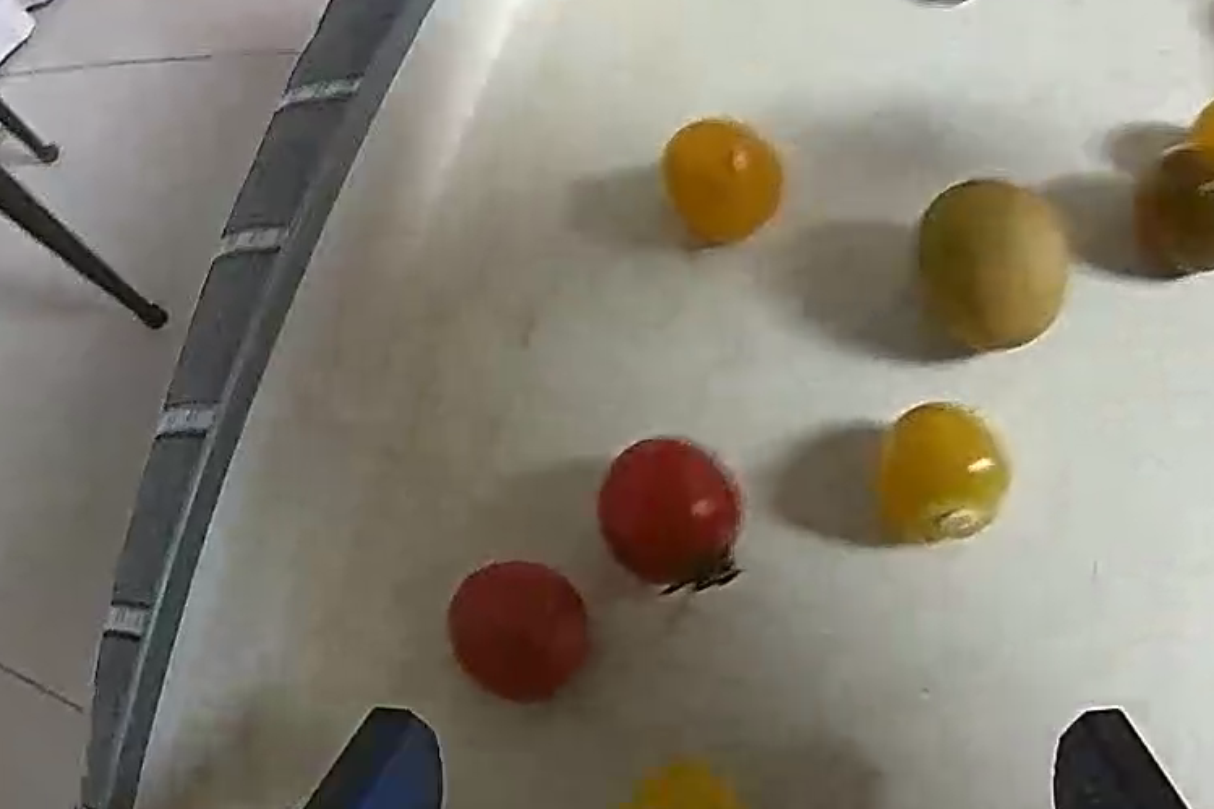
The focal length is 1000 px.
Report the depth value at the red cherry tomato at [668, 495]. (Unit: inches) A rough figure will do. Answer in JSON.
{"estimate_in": 6}
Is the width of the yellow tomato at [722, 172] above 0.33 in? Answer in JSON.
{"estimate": true}
